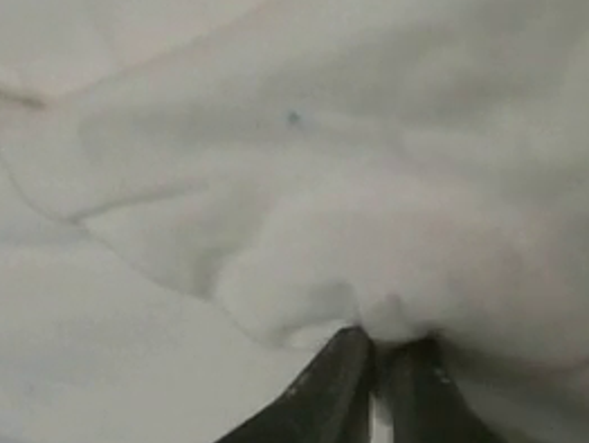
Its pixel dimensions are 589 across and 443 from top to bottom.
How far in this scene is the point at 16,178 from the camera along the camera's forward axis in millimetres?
199

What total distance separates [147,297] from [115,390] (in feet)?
0.104

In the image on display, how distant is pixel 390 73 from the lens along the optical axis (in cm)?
12.9

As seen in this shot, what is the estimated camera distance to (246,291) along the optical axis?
0.166 meters

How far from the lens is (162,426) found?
0.677 ft

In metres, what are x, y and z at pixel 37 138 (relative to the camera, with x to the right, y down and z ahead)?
(-0.052, -0.017, 0.189)

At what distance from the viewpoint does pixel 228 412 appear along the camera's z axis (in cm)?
19.0

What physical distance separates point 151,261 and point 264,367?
0.100 ft

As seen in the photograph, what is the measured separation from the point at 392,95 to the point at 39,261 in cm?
11.3

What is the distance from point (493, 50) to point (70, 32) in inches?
3.56

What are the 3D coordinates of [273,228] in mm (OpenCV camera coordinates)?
(-3, 1, 158)

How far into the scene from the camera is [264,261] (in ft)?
0.527

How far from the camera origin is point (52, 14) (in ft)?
0.582

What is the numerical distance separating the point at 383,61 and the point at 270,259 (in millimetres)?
46

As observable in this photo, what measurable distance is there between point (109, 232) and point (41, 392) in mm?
63

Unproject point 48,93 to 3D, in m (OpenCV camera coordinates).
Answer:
(-0.049, -0.026, 0.188)

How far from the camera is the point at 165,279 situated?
18.0 cm

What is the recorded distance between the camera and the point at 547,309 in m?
0.126
